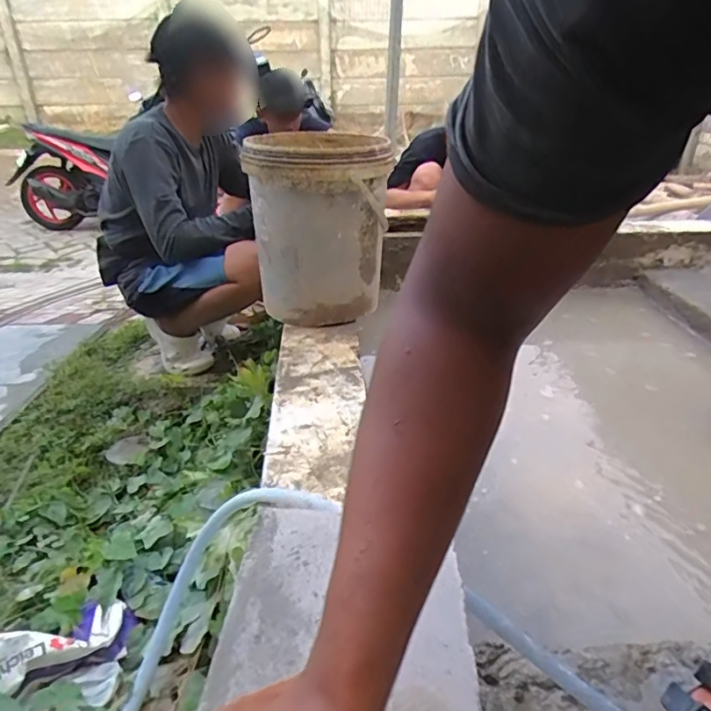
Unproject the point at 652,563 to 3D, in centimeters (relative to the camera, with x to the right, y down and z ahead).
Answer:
(49.7, 34.7, 89.2)

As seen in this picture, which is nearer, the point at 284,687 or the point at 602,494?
the point at 284,687

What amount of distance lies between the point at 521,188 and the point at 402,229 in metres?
1.689

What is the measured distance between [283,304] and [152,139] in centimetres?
51.4

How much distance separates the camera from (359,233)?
1.096 m

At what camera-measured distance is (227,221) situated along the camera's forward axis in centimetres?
132.8

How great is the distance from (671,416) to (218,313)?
131.7cm

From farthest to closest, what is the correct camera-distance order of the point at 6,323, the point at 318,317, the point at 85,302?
the point at 85,302 > the point at 6,323 > the point at 318,317

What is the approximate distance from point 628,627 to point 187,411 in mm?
1097

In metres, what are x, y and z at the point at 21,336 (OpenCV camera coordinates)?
(-1.254, -0.071, 2.002)

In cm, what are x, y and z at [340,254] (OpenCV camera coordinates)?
(-3.2, -20.7, 110.0)

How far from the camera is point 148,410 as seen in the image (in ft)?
4.714

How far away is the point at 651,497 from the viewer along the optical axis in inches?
40.03

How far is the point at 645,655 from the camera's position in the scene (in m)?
0.612

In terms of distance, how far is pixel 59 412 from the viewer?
4.670ft

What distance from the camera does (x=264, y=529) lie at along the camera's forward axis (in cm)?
50.9

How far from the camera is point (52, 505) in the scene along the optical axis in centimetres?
108.4

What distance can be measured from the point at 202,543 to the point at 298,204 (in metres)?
0.639

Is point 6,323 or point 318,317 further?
point 6,323

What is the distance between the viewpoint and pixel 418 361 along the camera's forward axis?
304mm

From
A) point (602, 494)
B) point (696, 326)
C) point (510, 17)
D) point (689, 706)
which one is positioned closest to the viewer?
point (510, 17)

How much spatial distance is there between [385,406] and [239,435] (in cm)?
84.9

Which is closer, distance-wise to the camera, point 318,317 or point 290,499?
point 290,499
